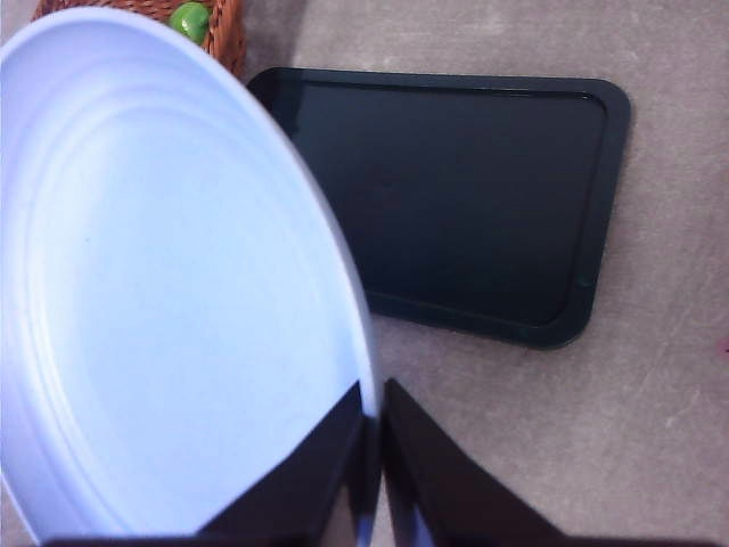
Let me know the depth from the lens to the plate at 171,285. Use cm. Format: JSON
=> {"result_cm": 17.5}
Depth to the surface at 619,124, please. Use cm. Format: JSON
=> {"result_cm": 29.1}
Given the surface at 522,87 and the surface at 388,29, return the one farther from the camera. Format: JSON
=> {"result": "surface at 388,29"}
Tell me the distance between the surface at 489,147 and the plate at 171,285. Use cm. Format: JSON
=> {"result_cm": 21.3}
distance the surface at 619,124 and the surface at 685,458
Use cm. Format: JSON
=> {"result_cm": 17.8}
